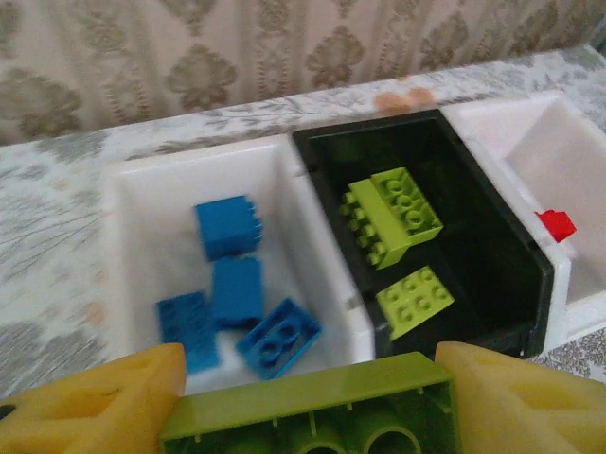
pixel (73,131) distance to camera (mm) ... 346
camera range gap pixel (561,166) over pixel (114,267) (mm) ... 126
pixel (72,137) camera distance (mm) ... 329
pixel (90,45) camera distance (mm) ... 291
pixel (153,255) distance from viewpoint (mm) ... 274
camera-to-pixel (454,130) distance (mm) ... 270
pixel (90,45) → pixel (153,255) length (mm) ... 177
